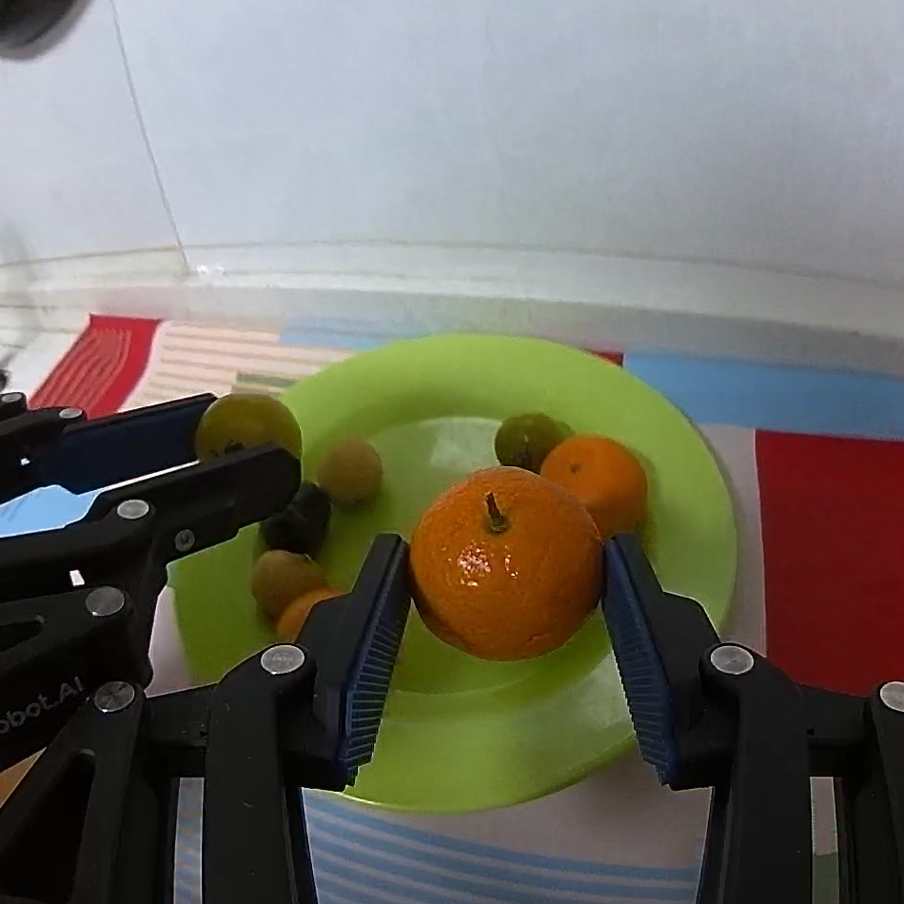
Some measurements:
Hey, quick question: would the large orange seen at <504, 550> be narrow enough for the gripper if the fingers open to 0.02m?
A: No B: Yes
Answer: A: No
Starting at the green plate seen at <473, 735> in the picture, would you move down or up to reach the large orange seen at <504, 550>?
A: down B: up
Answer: B: up
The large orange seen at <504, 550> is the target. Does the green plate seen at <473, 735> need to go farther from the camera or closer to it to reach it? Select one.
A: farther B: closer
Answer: B: closer
